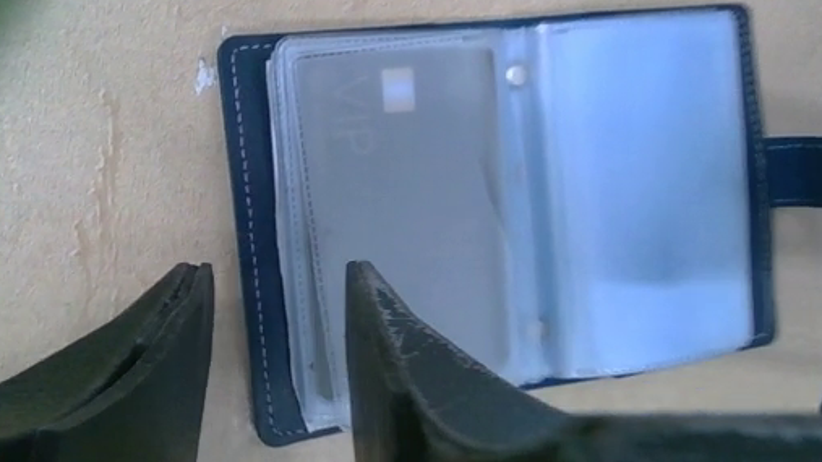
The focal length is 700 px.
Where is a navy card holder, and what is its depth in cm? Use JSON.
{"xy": [733, 172], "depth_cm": 19.6}
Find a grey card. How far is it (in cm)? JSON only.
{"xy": [394, 203], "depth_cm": 17.7}
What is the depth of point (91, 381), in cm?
8.1
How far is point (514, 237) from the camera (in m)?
0.19
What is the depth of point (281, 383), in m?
0.17
